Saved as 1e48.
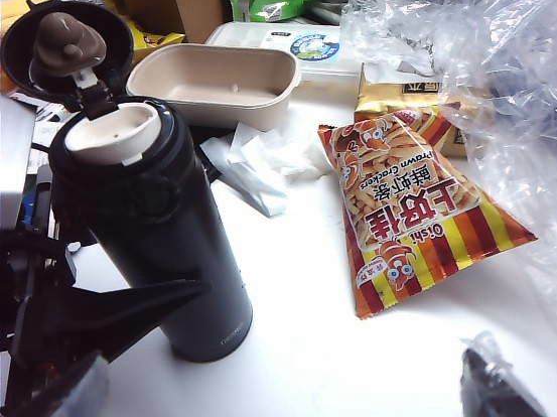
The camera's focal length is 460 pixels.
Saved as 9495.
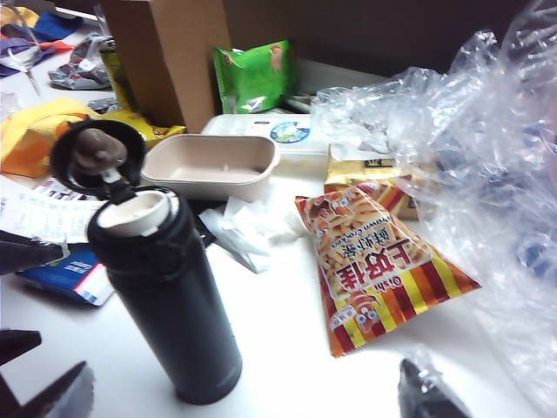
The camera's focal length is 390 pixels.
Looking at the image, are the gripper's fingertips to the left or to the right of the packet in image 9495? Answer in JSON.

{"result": "left"}

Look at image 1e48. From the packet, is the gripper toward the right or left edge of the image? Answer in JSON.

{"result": "left"}

